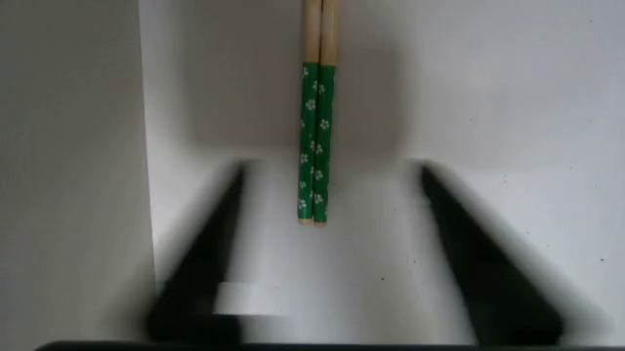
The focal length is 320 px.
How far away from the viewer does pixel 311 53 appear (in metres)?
0.142

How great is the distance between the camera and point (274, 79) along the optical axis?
5.87 inches

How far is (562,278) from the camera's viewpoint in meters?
0.177

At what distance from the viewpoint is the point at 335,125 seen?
15.4cm

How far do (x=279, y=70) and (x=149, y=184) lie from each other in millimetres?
91

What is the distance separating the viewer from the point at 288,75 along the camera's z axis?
14.9cm

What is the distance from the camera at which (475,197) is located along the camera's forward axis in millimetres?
162

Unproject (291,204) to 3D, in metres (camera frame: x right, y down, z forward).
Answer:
(-0.010, 0.015, 0.167)

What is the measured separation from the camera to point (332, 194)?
0.164 m

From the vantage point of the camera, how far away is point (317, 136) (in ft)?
0.500

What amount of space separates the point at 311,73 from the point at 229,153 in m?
0.056

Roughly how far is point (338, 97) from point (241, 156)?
0.182ft

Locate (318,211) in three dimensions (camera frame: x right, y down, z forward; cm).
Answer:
(0.4, 1.8, 16.2)

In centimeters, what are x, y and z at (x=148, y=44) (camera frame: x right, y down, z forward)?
(-7.4, -6.0, 14.6)

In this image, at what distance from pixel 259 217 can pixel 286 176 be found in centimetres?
2.7

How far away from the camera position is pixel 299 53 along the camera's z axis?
146 mm

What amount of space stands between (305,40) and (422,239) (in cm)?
11.7
